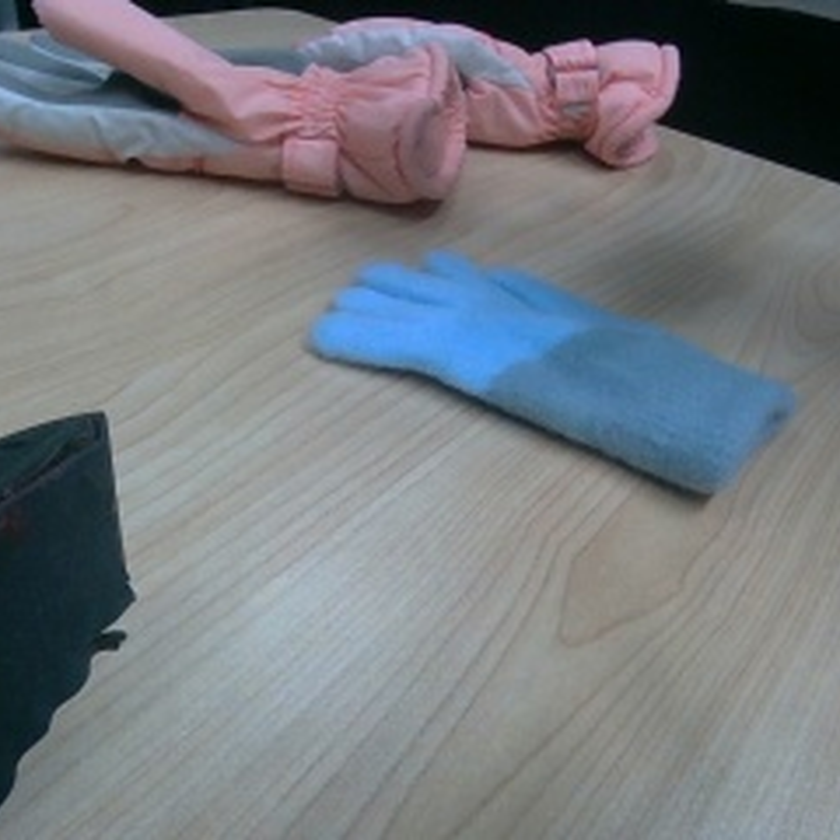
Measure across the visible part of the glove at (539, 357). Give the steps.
Actual size ~ 13.0 cm
Edges: (350, 288), (763, 440)
Apparent size = sqrt((763 - 350)**2 + (440 - 288)**2) = 440 px
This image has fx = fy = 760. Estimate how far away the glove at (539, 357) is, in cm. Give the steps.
Depth = focal length * actual size / apparent size = 760 * 13.0 / 440 = 22.5 cm
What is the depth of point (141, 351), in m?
0.216
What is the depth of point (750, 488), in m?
0.200
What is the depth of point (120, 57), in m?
0.287
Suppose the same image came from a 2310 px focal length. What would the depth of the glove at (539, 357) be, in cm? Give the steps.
Depth = focal length * actual size / apparent size = 2310 * 13.0 / 440 = 68.2 cm
